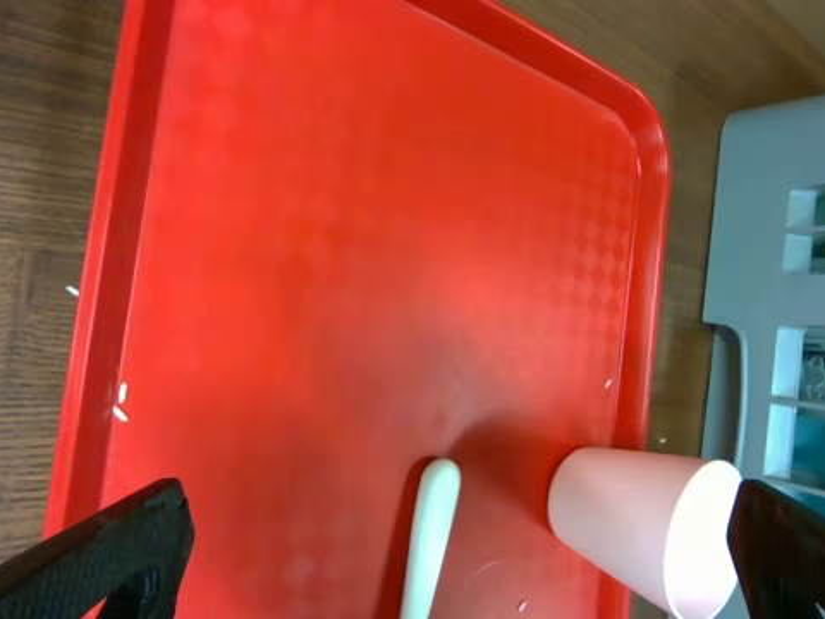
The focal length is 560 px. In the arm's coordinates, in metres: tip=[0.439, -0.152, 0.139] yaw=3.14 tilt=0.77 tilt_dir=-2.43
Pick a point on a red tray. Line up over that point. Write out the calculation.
Red tray: at (370, 306)
Spot straight below the gripper: (236, 401)
Gap right in the picture ≈ 0.056 m
Gap up in the picture ≈ 0.038 m
Picture right, in the arm's axes = (cos(yaw), sin(yaw)) = (cos(3.14), sin(3.14)) = (-1.000, 0.002)
Picture up, in the arm's axes = (-sin(yaw), cos(yaw)) = (-0.002, -1.000)
Move = gap right × picture right + gap up × picture up = 0.056 × (-1.000, 0.002) + 0.038 × (-0.002, -1.000) = (-0.056, -0.038) m
New position = tip + move = (0.439, -0.152) + (-0.056, -0.038) = (0.383, -0.190) m
Distance to move = √((-0.056)² + (-0.038)²) = 0.068 m
Lined up already (within 0.02 m)? 0.068 ≥ 0.02, so no
